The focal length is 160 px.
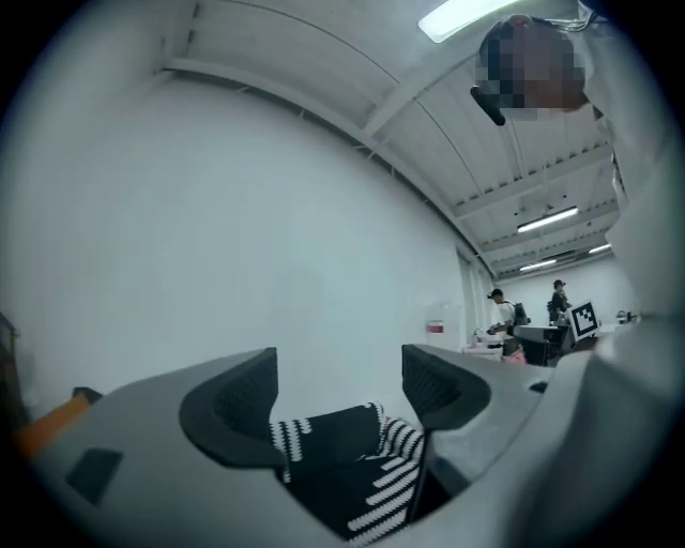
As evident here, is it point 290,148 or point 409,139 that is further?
point 409,139

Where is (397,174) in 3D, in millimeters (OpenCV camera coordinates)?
(683, -1141, 1716)

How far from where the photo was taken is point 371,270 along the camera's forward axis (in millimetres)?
1101

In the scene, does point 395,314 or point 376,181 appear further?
point 376,181

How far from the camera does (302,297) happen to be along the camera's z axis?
2.558 ft

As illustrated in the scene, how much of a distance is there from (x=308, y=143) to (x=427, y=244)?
157.5cm

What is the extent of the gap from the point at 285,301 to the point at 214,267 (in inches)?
13.60

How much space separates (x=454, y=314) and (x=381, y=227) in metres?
0.98

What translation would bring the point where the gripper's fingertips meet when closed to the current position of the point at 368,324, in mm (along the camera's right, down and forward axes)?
(169, 291, 867)

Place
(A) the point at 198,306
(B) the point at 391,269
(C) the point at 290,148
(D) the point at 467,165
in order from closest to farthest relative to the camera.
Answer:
(A) the point at 198,306, (C) the point at 290,148, (B) the point at 391,269, (D) the point at 467,165

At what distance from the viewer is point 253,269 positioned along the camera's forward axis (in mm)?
672

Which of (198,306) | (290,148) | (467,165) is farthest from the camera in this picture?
(467,165)

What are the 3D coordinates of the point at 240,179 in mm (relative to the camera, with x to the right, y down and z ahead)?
(-520, -473, 697)

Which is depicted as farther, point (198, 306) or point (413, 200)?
point (413, 200)

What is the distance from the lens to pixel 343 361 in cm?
81.9

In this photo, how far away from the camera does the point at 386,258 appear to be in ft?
4.01

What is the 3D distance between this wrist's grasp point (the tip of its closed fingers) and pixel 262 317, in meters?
0.66

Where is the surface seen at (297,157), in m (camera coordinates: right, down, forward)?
(-0.292, -0.754, 0.939)

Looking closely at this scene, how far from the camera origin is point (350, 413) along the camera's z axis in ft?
2.36

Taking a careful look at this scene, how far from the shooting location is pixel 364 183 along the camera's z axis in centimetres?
131.1

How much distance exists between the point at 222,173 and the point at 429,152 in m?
2.00

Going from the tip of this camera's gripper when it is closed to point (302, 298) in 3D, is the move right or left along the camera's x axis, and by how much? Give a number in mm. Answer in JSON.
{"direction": "left", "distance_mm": 196}

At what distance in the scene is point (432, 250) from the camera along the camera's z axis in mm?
1784

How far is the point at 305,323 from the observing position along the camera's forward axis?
758 millimetres

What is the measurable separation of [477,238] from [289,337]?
4171mm

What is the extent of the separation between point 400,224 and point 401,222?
0.148 ft

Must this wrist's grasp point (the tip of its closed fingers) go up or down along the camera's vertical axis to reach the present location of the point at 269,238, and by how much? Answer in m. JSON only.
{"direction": "up", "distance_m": 0.209}
